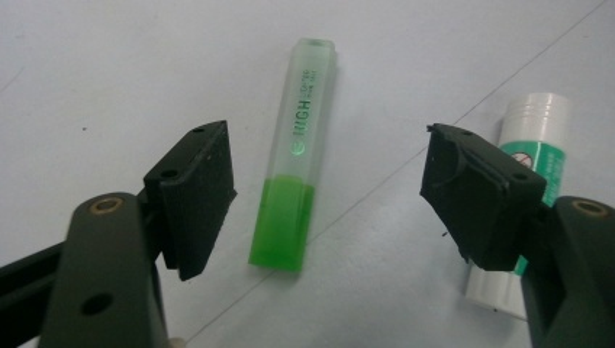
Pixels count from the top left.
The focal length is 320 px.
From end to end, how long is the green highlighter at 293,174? 12 centimeters
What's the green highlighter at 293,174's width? 2 centimeters
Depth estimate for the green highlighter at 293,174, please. 14 centimeters
